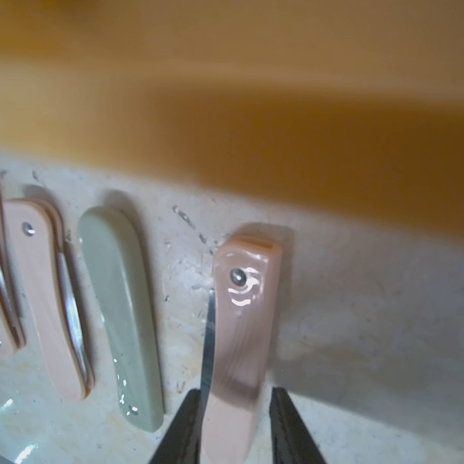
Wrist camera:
What is the separation between the fingertips and the pink knife at (x=241, y=330)? 2.7 cm
